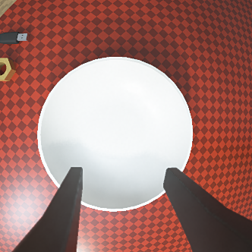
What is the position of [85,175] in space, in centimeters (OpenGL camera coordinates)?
(-4.4, -5.5, -19.0)

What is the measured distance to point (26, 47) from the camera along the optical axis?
17.6 cm

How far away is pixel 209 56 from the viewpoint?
0.215m

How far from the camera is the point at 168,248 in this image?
237 mm

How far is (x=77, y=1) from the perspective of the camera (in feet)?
0.593

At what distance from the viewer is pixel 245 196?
25.2 cm

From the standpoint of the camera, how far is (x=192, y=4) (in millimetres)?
205

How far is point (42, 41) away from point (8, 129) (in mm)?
112

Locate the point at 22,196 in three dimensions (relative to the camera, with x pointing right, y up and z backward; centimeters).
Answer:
(-13.1, -9.0, -19.2)

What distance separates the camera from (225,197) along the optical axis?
243 mm

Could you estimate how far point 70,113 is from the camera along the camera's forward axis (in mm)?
182

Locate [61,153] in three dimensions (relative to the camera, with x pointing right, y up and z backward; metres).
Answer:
(-0.068, -0.029, -0.179)

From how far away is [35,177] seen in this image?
193mm

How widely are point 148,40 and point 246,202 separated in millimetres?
304
